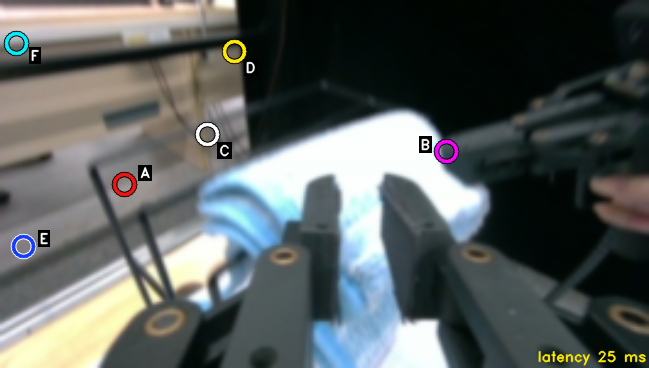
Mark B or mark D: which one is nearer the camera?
Mark B

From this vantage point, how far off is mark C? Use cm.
159.4 cm

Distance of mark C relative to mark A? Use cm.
43.5 cm

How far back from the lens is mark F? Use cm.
91.9 cm

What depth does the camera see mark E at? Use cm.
118.8 cm

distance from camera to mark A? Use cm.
151.1 cm

